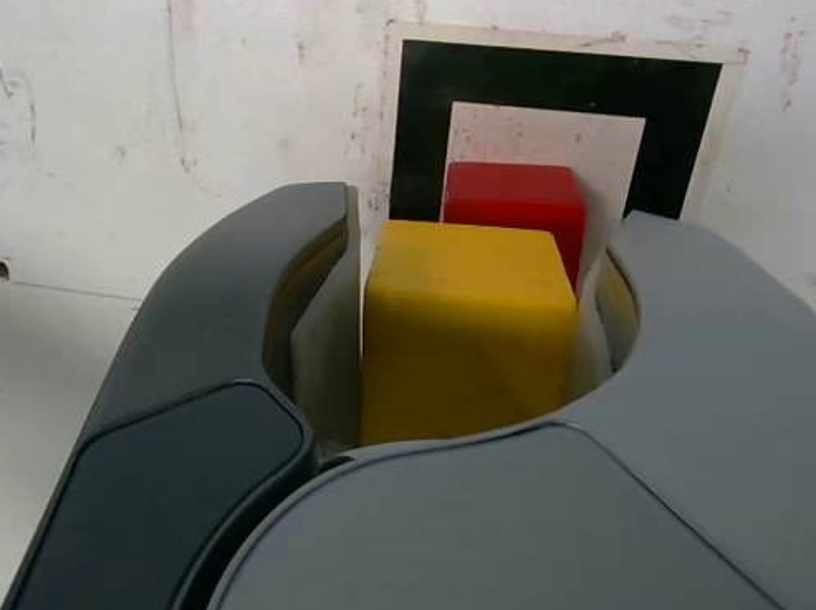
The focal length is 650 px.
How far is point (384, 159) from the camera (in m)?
0.223
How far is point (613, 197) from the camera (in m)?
0.214
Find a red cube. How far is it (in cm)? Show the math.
Position in the image: (490, 195)
Endpoints: (442, 212), (583, 230)
Size in the image = sqrt((583 - 442)**2 + (230 - 212)**2) = 142 px
True size ~ 3.9 cm
Distance = focal length * true size / size in the image = 650 * 3.9 / 142 = 17.9 cm
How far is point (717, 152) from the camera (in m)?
0.202
